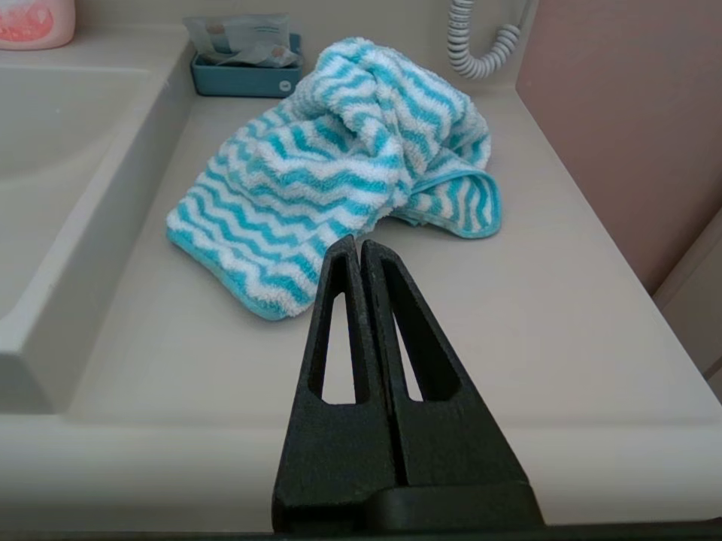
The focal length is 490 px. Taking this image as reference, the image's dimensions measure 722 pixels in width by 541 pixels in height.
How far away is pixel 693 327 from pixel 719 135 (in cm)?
30.5

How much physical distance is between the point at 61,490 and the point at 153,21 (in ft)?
1.561

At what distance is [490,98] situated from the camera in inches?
21.62

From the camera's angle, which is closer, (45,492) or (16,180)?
(45,492)

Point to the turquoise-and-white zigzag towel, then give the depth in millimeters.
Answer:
[341, 173], 301 millimeters

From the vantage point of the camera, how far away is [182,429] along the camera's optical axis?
0.258 m

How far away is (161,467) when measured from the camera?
249 millimetres

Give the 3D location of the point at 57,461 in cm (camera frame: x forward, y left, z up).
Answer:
(24.6, 16.2, -10.2)

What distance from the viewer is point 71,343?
268mm

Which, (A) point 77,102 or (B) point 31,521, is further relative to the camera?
(A) point 77,102

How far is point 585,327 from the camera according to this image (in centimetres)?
33.2

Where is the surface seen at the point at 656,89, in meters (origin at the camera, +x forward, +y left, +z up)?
(0.595, -0.349, 0.216)

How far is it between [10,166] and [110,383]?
1.137 feet

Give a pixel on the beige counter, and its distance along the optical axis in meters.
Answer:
(522, 323), 0.331 meters

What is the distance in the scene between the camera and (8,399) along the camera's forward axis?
0.804 feet

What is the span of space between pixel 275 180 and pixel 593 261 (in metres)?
0.245

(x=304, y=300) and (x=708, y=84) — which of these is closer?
(x=304, y=300)

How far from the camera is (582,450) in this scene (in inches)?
10.62

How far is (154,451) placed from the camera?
251mm
